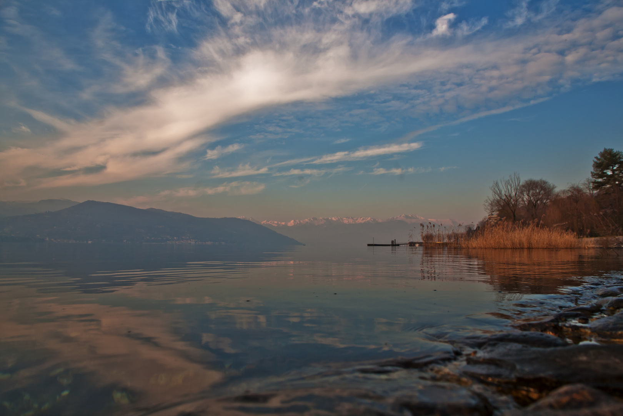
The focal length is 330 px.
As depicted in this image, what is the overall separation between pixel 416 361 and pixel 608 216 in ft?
176

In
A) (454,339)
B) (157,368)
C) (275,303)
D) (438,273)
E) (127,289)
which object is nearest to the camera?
(157,368)

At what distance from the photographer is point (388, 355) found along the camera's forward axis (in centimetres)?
345

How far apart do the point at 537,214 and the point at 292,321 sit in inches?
2631

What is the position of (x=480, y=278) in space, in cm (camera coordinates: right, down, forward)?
(539, 224, 1052)

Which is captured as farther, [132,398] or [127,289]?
[127,289]

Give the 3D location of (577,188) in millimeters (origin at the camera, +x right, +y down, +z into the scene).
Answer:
(43383, -3164, 53625)

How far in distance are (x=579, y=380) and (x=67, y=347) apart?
17.1 ft

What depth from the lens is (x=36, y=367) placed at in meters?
3.35

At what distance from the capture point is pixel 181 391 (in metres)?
2.76

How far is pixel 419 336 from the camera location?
4152 mm

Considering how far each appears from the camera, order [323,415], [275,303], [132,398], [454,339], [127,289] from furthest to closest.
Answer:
[127,289] → [275,303] → [454,339] → [132,398] → [323,415]

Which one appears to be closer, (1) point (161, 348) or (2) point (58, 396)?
(2) point (58, 396)

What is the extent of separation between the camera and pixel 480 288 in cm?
835

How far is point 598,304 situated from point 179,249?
5849 cm

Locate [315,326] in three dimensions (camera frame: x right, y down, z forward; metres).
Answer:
(0.06, 1.72, 4.76)

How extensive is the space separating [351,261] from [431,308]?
15111 millimetres

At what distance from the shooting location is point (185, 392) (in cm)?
272

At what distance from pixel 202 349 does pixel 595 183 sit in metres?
68.2

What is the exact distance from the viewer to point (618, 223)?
137 ft

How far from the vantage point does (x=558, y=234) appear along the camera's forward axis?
30.8m

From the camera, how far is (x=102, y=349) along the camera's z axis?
155 inches

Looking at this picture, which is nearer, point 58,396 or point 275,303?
point 58,396
